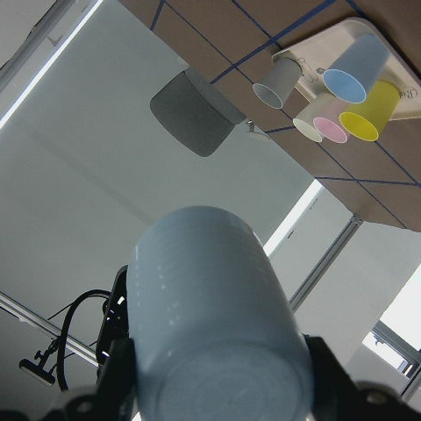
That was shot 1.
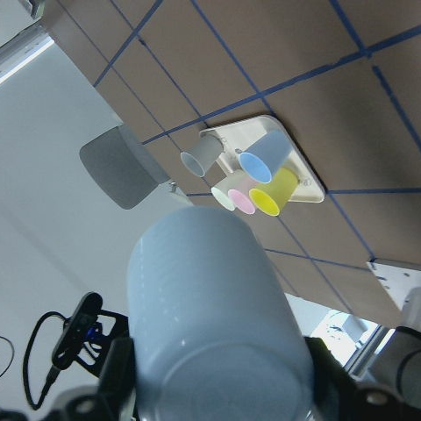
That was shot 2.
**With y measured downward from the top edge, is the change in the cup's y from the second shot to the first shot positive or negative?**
Negative

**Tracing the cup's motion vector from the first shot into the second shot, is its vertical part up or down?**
Down

